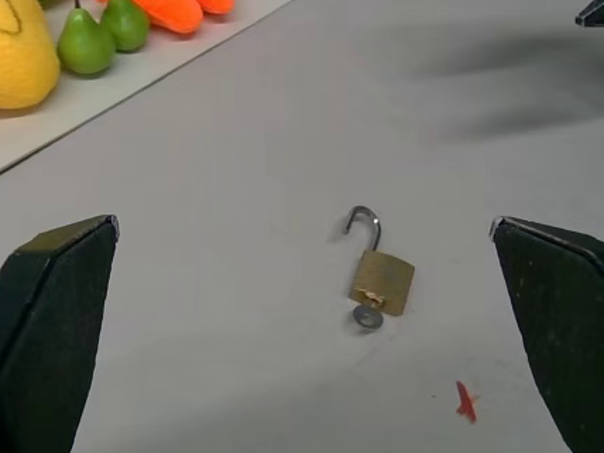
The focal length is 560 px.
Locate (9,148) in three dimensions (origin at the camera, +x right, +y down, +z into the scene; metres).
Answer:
(-0.137, -0.036, 0.249)

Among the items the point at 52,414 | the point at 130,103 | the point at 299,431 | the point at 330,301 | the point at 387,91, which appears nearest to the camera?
the point at 52,414

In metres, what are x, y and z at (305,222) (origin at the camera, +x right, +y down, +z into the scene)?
(0.001, -0.002, 0.260)

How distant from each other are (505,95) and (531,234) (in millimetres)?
294

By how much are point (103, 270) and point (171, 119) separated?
0.676 ft

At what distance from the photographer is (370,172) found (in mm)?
292

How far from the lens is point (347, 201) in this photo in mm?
275

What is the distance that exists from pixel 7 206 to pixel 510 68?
323mm

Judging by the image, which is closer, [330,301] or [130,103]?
[330,301]

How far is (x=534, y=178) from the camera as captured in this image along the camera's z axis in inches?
12.41

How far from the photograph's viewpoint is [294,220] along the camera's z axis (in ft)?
0.85

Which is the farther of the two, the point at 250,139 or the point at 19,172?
the point at 250,139

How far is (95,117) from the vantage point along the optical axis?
0.903 feet

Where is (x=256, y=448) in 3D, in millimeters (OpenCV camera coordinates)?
(-16, 76, 192)

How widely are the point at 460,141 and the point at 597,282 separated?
256 mm

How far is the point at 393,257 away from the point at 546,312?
0.16 metres

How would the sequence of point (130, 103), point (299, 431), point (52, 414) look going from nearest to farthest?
point (52, 414)
point (299, 431)
point (130, 103)

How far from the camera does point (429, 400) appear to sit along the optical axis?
0.22 metres

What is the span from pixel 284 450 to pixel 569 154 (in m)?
0.25

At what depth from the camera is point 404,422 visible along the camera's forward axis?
21.1 centimetres

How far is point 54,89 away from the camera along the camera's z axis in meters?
0.28

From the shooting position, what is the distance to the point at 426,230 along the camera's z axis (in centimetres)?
27.4

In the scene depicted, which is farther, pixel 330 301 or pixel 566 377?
pixel 330 301
